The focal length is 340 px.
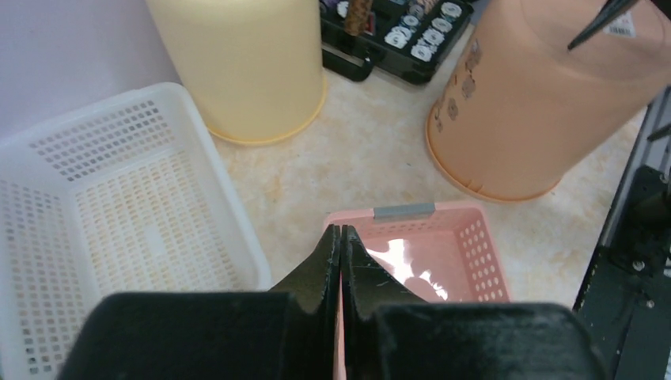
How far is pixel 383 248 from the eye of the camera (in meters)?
0.497

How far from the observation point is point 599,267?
19.36 inches

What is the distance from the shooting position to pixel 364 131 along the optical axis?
1.921 feet

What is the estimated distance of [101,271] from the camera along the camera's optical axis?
0.467m

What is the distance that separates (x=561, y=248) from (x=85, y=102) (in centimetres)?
73.9

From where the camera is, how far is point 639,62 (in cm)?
32.1

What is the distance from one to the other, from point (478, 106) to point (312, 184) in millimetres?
262

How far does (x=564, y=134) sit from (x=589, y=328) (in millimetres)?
272

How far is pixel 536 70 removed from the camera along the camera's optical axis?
34.3cm

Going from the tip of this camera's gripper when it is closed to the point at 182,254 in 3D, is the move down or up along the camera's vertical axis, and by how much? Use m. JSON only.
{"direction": "down", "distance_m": 0.072}

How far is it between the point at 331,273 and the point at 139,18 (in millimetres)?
566

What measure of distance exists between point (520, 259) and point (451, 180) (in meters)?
0.152

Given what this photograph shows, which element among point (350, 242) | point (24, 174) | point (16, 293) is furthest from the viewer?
point (24, 174)

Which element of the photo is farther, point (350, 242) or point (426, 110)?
point (426, 110)

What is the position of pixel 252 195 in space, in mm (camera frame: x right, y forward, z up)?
(-136, 527, -8)

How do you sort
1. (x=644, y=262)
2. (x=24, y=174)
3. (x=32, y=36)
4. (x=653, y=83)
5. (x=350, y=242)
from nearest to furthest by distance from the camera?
(x=350, y=242) → (x=653, y=83) → (x=32, y=36) → (x=24, y=174) → (x=644, y=262)

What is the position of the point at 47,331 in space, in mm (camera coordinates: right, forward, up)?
(-329, 379, -158)

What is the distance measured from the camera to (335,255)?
0.106 meters

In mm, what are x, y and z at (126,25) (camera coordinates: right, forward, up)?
(-307, 484, 235)

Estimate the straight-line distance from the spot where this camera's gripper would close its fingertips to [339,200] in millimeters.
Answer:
379

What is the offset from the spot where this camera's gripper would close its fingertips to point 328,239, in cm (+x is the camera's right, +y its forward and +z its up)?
(-0.4, -2.6, 0.2)

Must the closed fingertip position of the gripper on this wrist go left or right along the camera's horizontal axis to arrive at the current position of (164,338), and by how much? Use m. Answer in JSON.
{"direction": "left", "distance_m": 0.016}

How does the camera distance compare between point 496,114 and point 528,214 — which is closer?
point 496,114

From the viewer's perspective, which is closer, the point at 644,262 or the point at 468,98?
the point at 468,98

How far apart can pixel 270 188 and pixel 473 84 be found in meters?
0.322

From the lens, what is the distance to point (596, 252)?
1.665 feet

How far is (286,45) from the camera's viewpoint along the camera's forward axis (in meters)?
0.423
